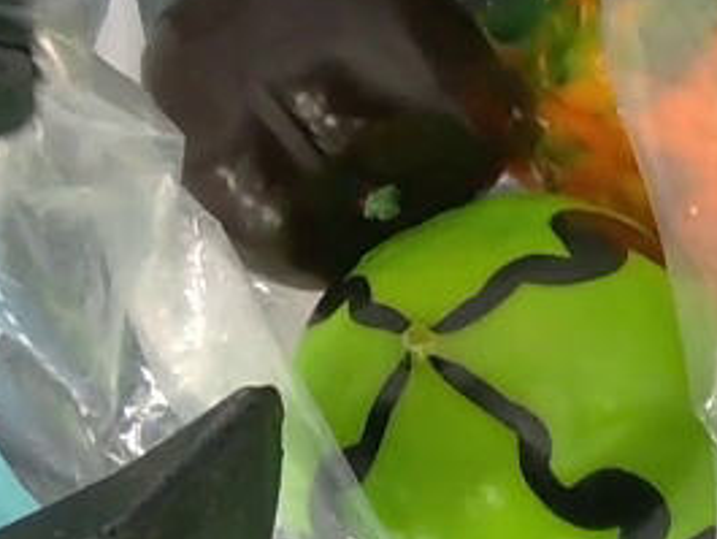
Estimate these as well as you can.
### How far does the point at 637,404 lie from the point of view of this shot in mm? Roughly is fine. Return JSON.
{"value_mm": 149}

### Is the point at 150,526 in front of the point at 458,467, as seen from the camera? Return JSON.
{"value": true}

### Answer this for the image: the point at 604,153 closer to the camera than the point at 556,513? Return JSON.
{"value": false}

### How far back from the lens is the point at 550,364 in mm? Roughly is fine. Return JSON.
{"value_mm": 150}

### Is the point at 439,380 out past 100 mm from the camera? Return JSON.
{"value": true}

### Estimate the real-world distance between the point at 556,513 and the point at 637,404. (Unit: mm) Roughly is fine. Return JSON.
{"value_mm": 20}

